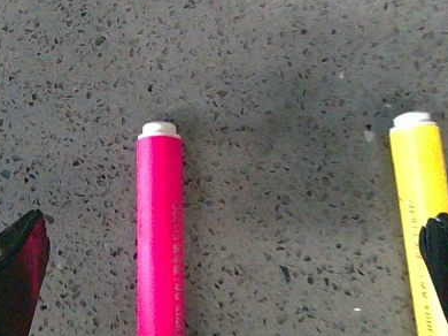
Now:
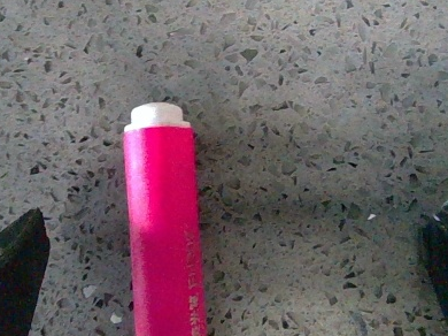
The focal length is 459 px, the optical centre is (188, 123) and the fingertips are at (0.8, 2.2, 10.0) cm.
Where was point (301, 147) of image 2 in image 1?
[253, 156]
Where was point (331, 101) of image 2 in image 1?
[274, 127]
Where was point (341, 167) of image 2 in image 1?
[279, 170]
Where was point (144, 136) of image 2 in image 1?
[150, 142]
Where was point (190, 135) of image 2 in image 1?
[180, 143]
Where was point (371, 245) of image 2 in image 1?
[295, 222]
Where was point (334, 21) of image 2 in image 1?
[279, 74]
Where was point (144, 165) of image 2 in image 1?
[149, 162]
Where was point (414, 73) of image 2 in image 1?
[329, 110]
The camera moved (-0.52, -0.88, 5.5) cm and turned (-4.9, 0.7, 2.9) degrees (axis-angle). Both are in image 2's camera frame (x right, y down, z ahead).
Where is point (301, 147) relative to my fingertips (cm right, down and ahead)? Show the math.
Match in image 1: (253, 156)
Lens distortion: small
Without the rotation = (253, 156) rotated by (4.9, -0.7, -2.9) degrees = (248, 114)
Shift in x = 248 - 301 = -53 px
Pixels from centre = 248 - 188 = 60 px
Depth = (focal length × move right - pixels from centre × move ahead) / shift = (459 × (-0.52) - 60 × 5.5) / (-53) = (-238.68 - 330) / (-53) = -568.68 / (-53) = 10.7 cm
Right of the camera = (x - centre x) × depth / focal length = (301 - 188) × 10.7 / 459 = 2.6 cm
Down from the camera = (y - centre y) × depth / focal length = (147 - 123) × 10.7 / 459 = 0.6 cm
From the fingertips = (right, down, depth) - fingertips = (2.6, 0.6, 10.7) - (0.8, 2.2, 10.0) = (1.8, -1.6, 0.7) cm
If I closed now, would that point be between the fingertips? maybe
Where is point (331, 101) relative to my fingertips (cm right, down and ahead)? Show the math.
Match in image 1: (274, 127)
Lens distortion: small
Without the rotation = (274, 127) rotated by (4.9, -0.7, -2.9) degrees = (268, 83)
Shift in x = 268 - 331 = -63 px
Pixels from centre = 268 - 188 = 80 px
Depth = (focal length × move right - pixels from centre × move ahead) / shift = (459 × (-0.52) - 80 × 5.5) / (-63) = (-238.68 - 440) / (-63) = -678.68 / (-63) = 10.8 cm
Right of the camera = (x - centre x) × depth / focal length = (331 - 188) × 10.8 / 459 = 3.4 cm
Down from the camera = (y - centre y) × depth / focal length = (101 - 123) × 10.8 / 459 = -0.5 cm
From the fingertips = (right, down, depth) - fingertips = (3.4, -0.5, 10.8) - (0.8, 2.2, 10.0) = (2.6, -2.7, 0.8) cm
If I closed now, would that point be between the fingertips? no
